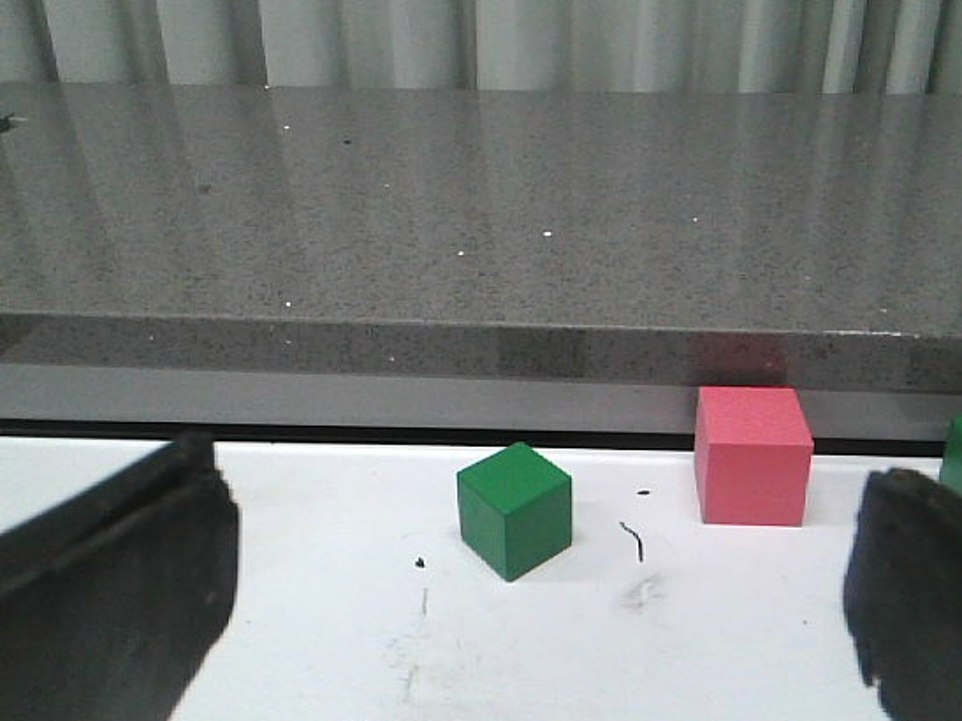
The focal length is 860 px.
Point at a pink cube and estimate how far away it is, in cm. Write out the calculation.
Pixel: (751, 431)
Opposite edges: (753, 387), (753, 524)
Size in the image = 524 − 387 = 137 px
Actual size ≈ 8.2 cm
Distance from the camera = focal length × actual size ÷ size in the image = 860 × 8.2 ÷ 137 = 51.5 cm
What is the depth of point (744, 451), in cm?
49.2
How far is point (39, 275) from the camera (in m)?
0.614
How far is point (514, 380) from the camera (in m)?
0.568
